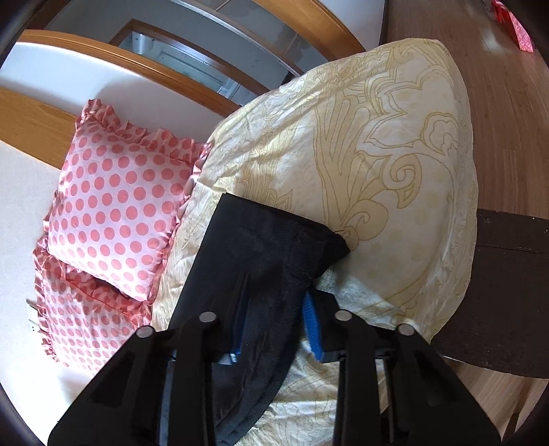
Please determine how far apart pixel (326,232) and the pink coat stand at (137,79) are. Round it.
Not in frame
